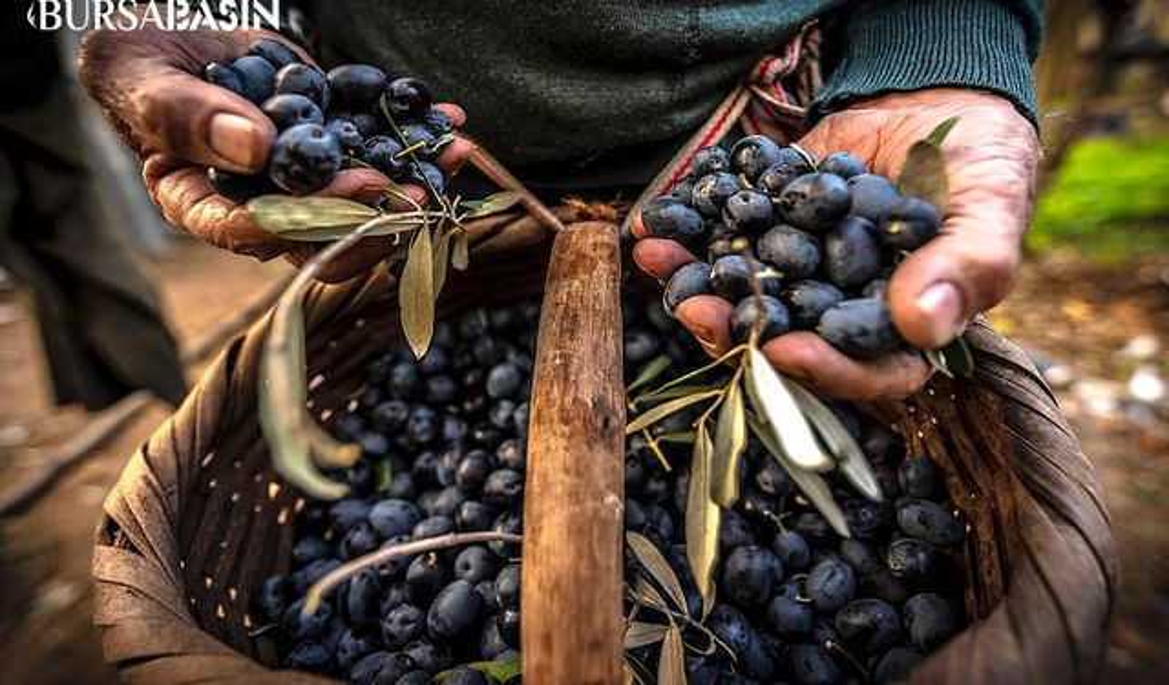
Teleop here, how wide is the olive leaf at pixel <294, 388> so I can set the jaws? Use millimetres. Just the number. 14
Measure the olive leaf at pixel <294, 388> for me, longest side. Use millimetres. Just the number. 68
